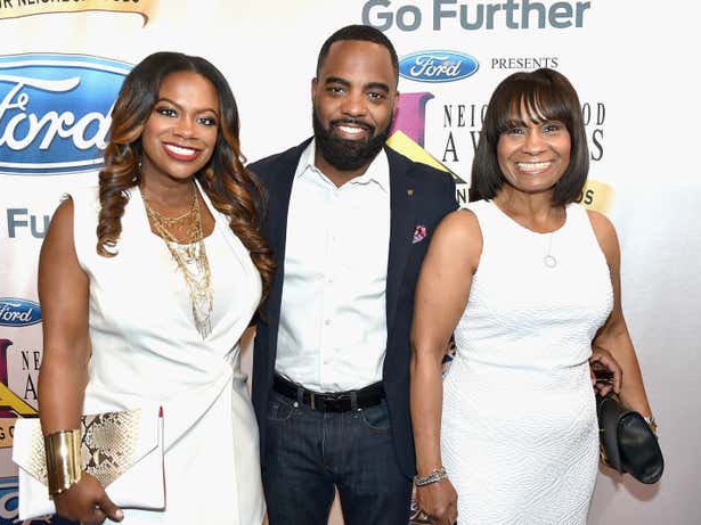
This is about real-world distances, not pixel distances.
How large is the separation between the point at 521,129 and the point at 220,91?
0.80 metres

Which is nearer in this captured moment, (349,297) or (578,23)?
(349,297)

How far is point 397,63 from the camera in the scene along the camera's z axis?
6.87 feet

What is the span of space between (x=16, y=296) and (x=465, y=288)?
204cm

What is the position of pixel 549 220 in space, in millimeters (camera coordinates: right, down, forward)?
(554, -117, 1875)

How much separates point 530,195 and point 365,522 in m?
1.10

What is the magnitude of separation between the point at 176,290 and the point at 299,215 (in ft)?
1.71

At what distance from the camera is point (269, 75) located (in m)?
2.71

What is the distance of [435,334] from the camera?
5.87 ft

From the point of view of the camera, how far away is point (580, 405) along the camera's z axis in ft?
6.02

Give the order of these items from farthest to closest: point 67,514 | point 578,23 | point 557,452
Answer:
point 578,23, point 557,452, point 67,514

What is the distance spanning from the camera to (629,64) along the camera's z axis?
103 inches

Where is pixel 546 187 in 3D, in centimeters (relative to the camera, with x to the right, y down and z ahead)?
(53, -20, 181)

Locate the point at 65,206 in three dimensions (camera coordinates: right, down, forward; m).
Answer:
(-0.67, -0.13, 1.58)

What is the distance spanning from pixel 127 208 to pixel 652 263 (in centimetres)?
208

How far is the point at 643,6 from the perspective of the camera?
2.59 meters

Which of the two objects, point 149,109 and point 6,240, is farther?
point 6,240

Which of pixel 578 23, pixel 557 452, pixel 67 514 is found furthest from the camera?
pixel 578 23

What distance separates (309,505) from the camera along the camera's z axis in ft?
6.81

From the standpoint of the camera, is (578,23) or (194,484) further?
(578,23)

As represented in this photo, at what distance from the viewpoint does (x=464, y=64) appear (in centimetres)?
265

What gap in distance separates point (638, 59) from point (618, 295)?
3.75 feet

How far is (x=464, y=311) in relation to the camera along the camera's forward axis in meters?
1.82
